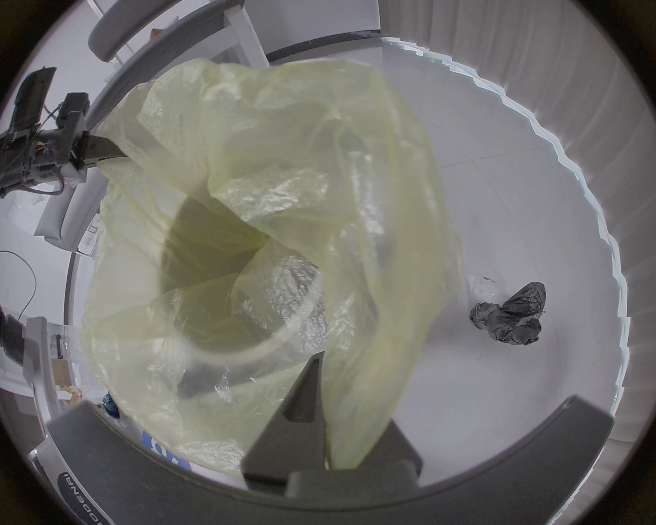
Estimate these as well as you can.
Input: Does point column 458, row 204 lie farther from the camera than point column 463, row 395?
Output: yes
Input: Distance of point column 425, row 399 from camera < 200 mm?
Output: no
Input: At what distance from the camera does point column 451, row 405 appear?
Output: The depth is 248 mm.
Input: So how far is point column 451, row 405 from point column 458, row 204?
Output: ~447 mm
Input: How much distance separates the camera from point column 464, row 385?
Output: Looks like 255 mm.
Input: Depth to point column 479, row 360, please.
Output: It's roughly 262 mm from the lens.
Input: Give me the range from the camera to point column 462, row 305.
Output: Estimated at 302 mm.
